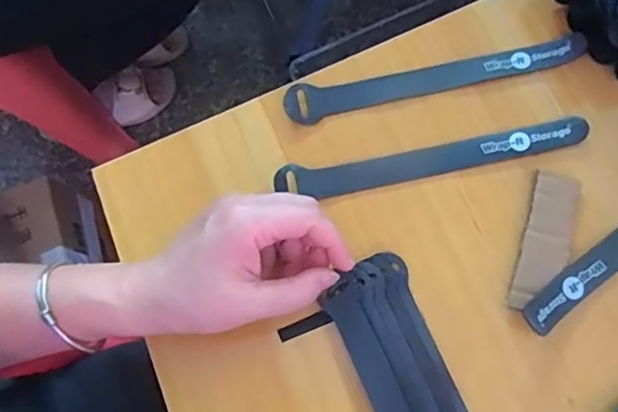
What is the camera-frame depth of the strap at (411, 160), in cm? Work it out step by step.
Opposite edges: (273, 186), (589, 133)
Actual size parallel to the image plane ~ 20.5 cm
Apparent size = sqrt((589 - 273)**2 + (186 - 133)**2) = 320 px
Focal length ~ 560 px
Depth = focal length * actual size / apparent size = 560 * 20.5 / 320 = 35.9 cm
